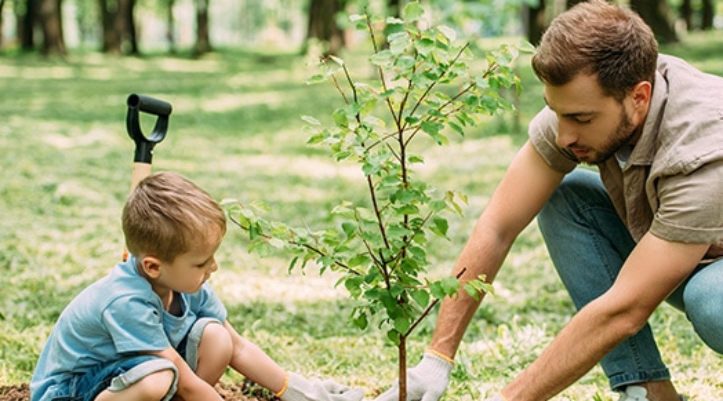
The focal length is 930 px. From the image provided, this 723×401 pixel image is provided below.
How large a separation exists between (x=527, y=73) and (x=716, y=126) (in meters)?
14.0

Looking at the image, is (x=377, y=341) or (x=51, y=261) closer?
(x=377, y=341)

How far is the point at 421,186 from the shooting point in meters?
2.67

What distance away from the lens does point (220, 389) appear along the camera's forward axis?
348 cm

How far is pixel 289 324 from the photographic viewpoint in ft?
14.6

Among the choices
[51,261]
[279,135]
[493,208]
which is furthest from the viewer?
[279,135]

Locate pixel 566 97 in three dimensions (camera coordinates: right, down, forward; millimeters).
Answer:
(582, -294, 2603)

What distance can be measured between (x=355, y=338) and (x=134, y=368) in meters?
1.74

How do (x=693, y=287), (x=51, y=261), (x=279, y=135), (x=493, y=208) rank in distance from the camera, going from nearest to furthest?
(x=693, y=287), (x=493, y=208), (x=51, y=261), (x=279, y=135)

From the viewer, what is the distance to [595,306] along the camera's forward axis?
260 cm

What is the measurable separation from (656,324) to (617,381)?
1294 mm

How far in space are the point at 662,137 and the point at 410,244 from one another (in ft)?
2.60

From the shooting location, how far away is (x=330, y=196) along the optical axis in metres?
7.69

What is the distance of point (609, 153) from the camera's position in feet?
8.98

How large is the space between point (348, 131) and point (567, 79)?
63 cm

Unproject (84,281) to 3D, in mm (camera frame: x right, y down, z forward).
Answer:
(-1484, 438, 5063)

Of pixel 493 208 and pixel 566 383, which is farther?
pixel 493 208

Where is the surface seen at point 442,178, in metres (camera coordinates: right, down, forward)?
(0.71, -0.19, 8.12)

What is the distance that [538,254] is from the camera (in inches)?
225

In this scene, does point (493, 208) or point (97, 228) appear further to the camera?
point (97, 228)

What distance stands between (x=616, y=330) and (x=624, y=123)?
594 millimetres

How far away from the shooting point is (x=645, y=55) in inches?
102

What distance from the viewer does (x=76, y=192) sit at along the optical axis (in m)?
7.41
